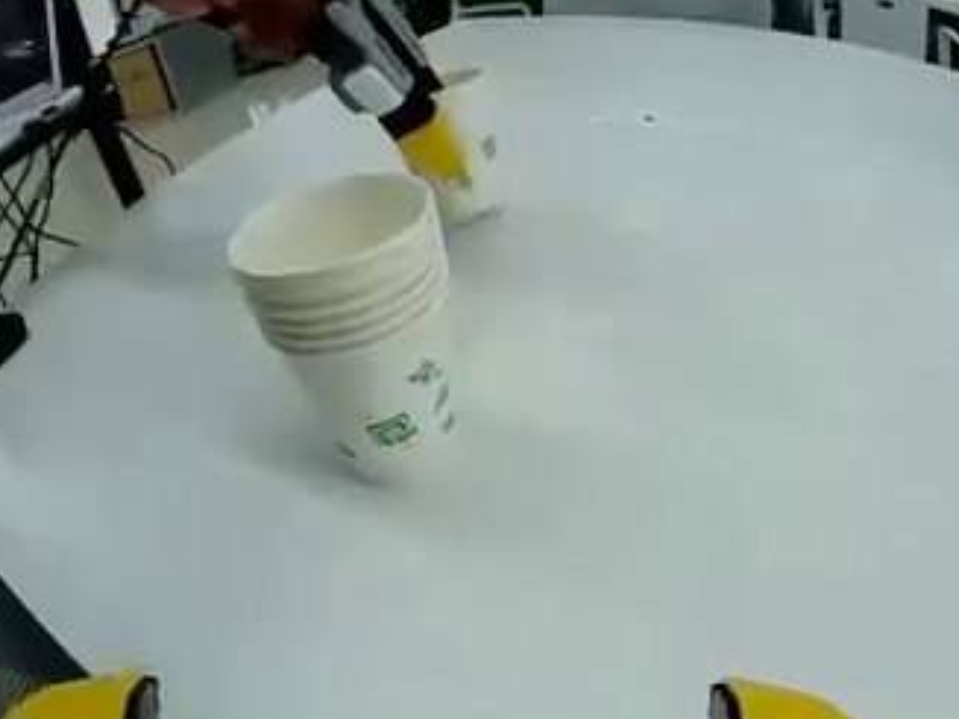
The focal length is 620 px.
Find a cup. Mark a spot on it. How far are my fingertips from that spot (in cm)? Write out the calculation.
Where the fingertips would meet: at (480, 637), depth ≈ 12.8 cm
Cup: at (338, 265), depth ≈ 18.4 cm
Forward = object depth − fingertip depth = 18.4 − 12.8 = 5.6 cm
Right of the fingertips ≈ -3.9 cm
Down from the fingertips ≈ -9.2 cm
Distance = √(forward² + right² + down²) = √(5.6² + (-3.9)² + (-9.2)²) = 11.5 cm
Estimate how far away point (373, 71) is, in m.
0.285
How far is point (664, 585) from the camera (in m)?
0.206
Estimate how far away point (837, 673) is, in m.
0.162
